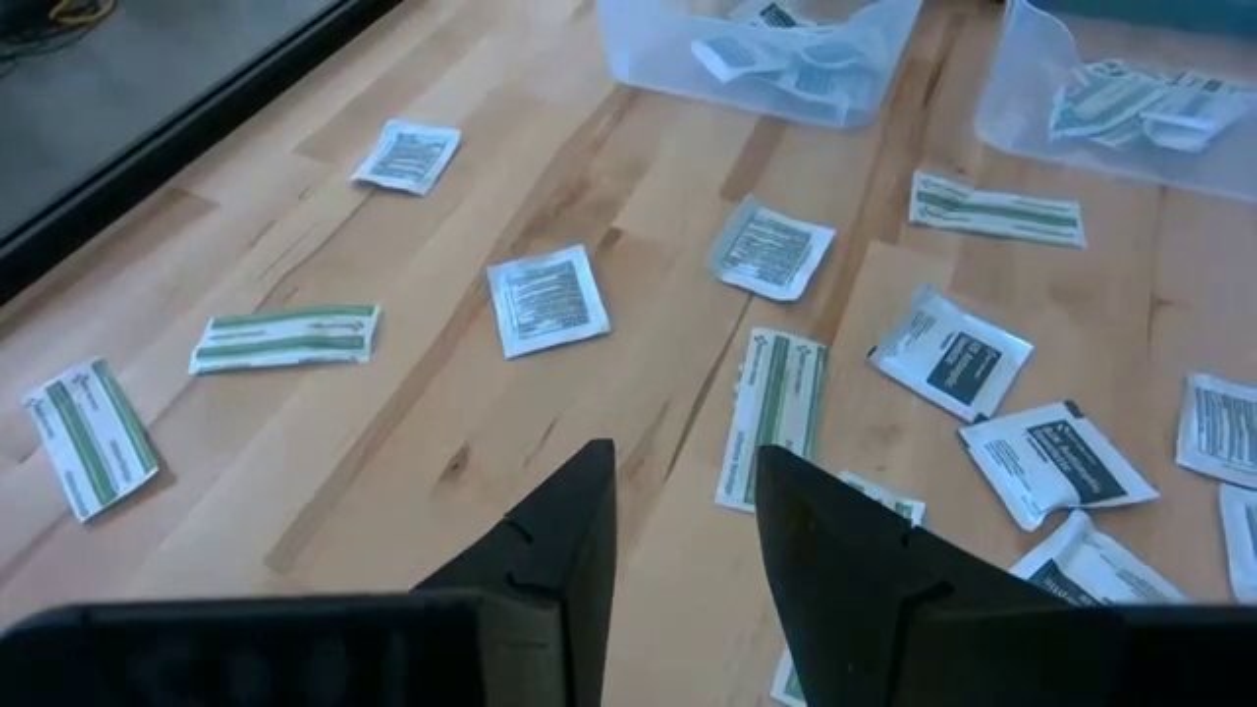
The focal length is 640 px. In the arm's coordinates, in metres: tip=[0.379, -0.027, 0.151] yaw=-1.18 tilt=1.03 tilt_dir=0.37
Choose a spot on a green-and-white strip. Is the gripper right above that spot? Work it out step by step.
Green-and-white strip: at (321, 334)
Going straight down, the gripper lands at: (655, 671)
Gap right in the picture ≈ -0.160 m
Gap up in the picture ≈ 0.150 m
Picture right, in the arm's axes = (cos(yaw), sin(yaw)) = (cos(-1.18), sin(-1.18)) = (0.381, -0.925)
Picture up, in the arm's axes = (-sin(yaw), cos(yaw)) = (0.925, 0.381)
Move = gap right · picture right + gap up · picture up = -0.160 · (0.381, -0.925) + 0.150 · (0.925, 0.381) = (0.078, 0.205) m
Goal = tip + move = (0.379, -0.027) + (0.078, 0.205) = (0.457, 0.178) m
Distance to move = √(0.078² + 0.205²) = 0.219 m
Lined up (within 0.02 m)? 0.219 ≥ 0.02, so no
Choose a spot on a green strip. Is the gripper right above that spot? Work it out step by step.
Green strip: at (75, 425)
Going straight down, the gripper lands at: (655, 671)
Gap right in the picture ≈ -0.262 m
Gap up in the picture ≈ 0.104 m
Picture right, in the arm's axes = (cos(yaw), sin(yaw)) = (cos(-1.18), sin(-1.18)) = (0.381, -0.925)
Picture up, in the arm's axes = (-sin(yaw), cos(yaw)) = (0.925, 0.381)
Move = gap right · picture right + gap up · picture up = -0.262 · (0.381, -0.925) + 0.104 · (0.925, 0.381) = (-0.004, 0.282) m
Goal = tip + move = (0.379, -0.027) + (-0.004, 0.282) = (0.375, 0.255) m
Distance to move = √((-0.004)² + 0.282²) = 0.282 m
Lined up (within 0.02 m)? 0.282 ≥ 0.02, so no
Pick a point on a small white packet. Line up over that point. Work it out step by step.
Small white packet: at (1049, 462)
Going straight down, the gripper lands at: (655, 671)
Gap right in the picture ≈ 0.161 m
Gap up in the picture ≈ 0.073 m
Picture right, in the arm's axes = (cos(yaw), sin(yaw)) = (cos(-1.18), sin(-1.18)) = (0.381, -0.925)
Picture up, in the arm's axes = (-sin(yaw), cos(yaw)) = (0.925, 0.381)
Move = gap right · picture right + gap up · picture up = 0.161 · (0.381, -0.925) + 0.073 · (0.925, 0.381) = (0.129, -0.121) m
Goal = tip + move = (0.379, -0.027) + (0.129, -0.121) = (0.508, -0.148) m
Distance to move = √(0.129² + (-0.121)²) = 0.177 m
Lined up to begin with (within 0.02 m)? 0.177 ≥ 0.02, so no
